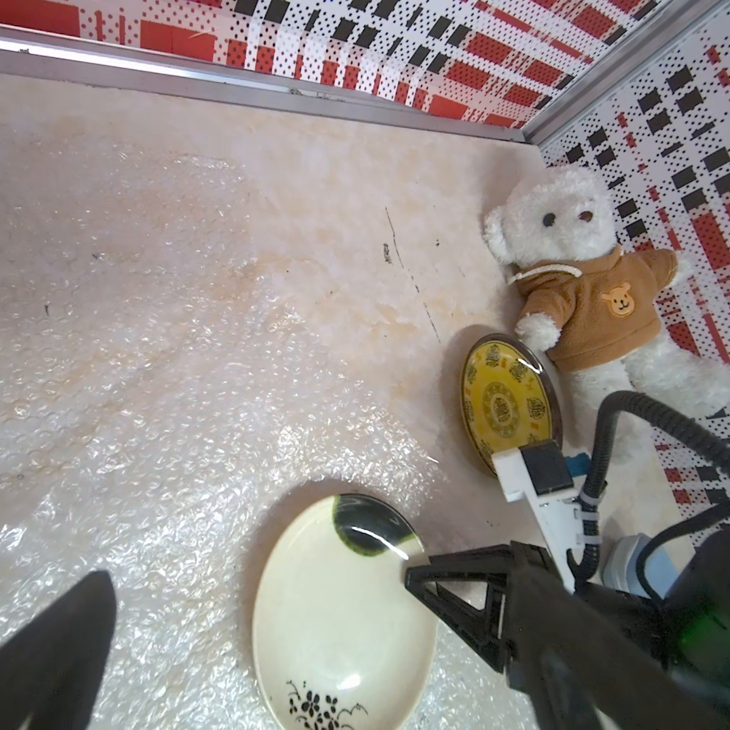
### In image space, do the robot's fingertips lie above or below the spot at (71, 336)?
Below

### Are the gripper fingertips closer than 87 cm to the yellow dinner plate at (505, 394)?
Yes

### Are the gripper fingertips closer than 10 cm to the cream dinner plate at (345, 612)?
No

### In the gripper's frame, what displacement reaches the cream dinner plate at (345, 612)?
Right: 2.4 cm, down: 20.1 cm, forward: 12.7 cm

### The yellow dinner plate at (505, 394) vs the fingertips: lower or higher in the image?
Higher

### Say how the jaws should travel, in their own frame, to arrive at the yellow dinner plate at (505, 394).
Right: 20.7 cm, down: 14.2 cm, forward: 31.7 cm

